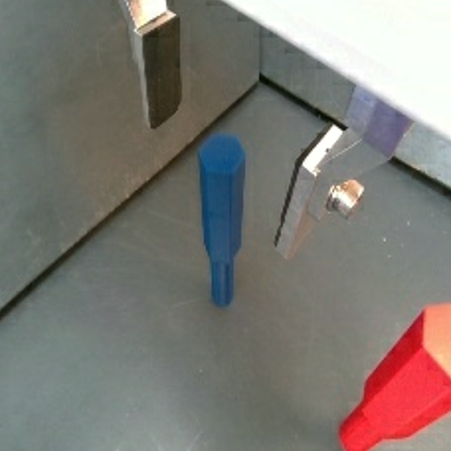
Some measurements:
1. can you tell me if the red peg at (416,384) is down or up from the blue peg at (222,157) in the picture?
Down
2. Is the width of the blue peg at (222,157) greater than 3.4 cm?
Nope
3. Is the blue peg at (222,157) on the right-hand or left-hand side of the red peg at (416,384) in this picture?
Left
